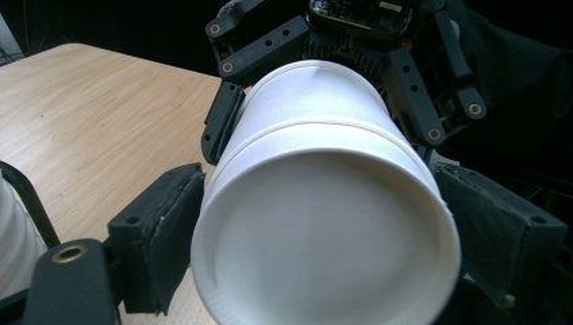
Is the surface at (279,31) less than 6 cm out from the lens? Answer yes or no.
No
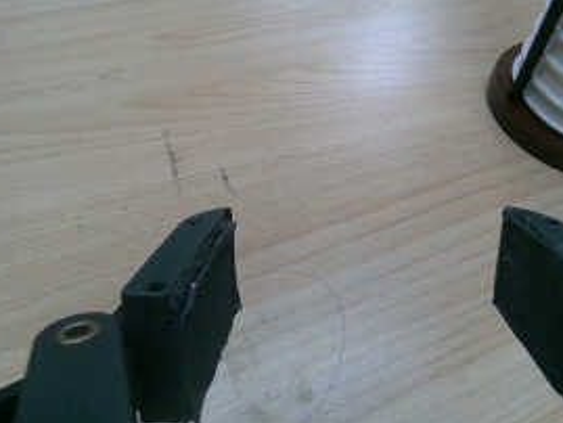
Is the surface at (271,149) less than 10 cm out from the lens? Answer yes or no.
No
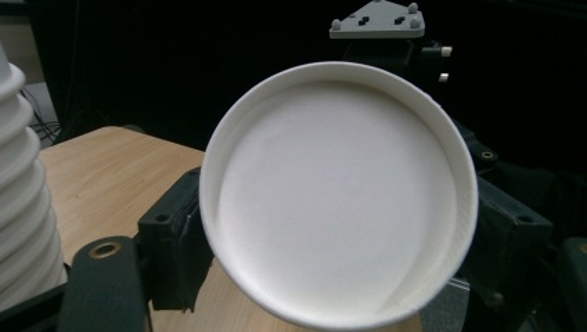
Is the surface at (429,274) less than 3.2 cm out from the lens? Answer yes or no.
No
